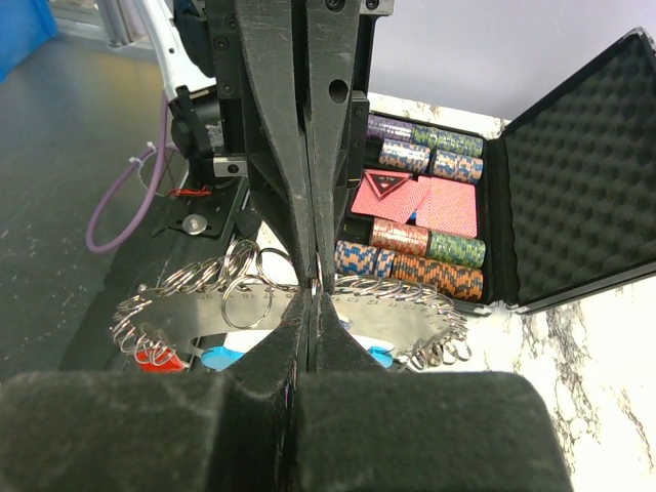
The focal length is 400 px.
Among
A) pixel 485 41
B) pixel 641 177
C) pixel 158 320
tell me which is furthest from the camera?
pixel 485 41

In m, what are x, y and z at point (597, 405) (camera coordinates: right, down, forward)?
(0.299, 0.176, 0.446)

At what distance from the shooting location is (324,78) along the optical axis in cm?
15.9

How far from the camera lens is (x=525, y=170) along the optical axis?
53.9 centimetres

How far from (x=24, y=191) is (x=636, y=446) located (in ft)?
2.568

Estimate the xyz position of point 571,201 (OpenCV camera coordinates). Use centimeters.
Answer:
(27.3, -5.3, 45.2)

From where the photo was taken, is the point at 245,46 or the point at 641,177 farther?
the point at 641,177

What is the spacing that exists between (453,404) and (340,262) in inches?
16.92

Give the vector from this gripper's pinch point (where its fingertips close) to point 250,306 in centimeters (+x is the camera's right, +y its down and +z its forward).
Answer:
(-2.7, 0.4, 1.6)

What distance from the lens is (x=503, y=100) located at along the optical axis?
0.700 meters

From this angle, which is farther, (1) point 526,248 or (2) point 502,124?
(2) point 502,124

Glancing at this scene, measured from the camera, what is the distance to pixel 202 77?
0.419 meters

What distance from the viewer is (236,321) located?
0.553 feet

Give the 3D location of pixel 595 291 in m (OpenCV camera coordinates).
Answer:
(0.257, 0.042, 0.388)

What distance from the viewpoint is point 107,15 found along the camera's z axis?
25.46 inches

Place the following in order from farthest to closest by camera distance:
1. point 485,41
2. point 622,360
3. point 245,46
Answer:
point 485,41 > point 622,360 > point 245,46

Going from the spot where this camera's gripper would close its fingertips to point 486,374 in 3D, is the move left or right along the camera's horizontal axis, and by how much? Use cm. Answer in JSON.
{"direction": "right", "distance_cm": 1.9}

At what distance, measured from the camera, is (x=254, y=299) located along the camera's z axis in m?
0.164

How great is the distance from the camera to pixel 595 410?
1.452ft

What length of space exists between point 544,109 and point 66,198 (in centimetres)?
65.2

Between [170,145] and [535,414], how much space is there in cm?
61.5

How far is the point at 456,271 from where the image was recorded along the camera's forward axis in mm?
464

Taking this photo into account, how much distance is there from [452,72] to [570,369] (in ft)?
1.602

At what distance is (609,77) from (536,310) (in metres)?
0.292

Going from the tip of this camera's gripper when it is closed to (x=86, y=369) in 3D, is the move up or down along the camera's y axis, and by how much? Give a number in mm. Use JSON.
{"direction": "down", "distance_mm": 105}

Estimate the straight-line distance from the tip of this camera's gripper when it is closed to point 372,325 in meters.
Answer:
0.037

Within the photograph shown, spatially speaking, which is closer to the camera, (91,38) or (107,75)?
(107,75)
